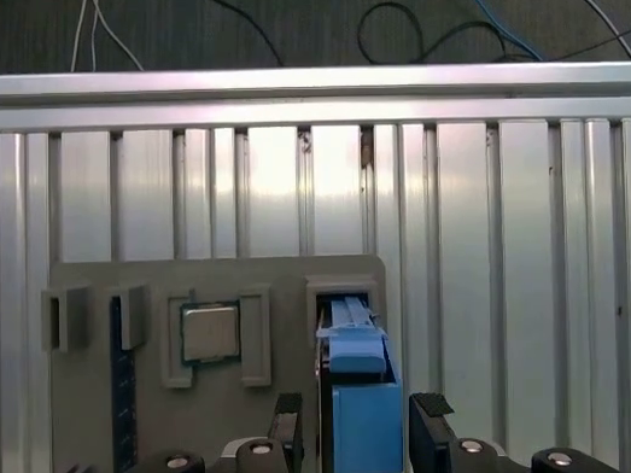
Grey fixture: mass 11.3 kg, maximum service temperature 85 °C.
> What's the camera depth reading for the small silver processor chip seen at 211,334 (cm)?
I'd say 28.5 cm.
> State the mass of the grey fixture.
11.3 kg
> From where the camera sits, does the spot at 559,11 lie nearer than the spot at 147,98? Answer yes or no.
No.
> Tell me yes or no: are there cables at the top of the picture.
Yes, there are cables along the top.
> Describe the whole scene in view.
A grey fixture holding a square silver chip, a dark blue stick-like part and a bright blue object sits on a ribbed silver metal surface. Black gripper fingers reach in from the bottom edge, near the bright blue object. Several loose cables lie on a dark surface at the top.
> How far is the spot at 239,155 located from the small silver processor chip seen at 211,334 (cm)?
11.4 cm
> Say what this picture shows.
It shows a robot gripper over a grey fixture that holds computer-like parts on a ribbed metal surface.
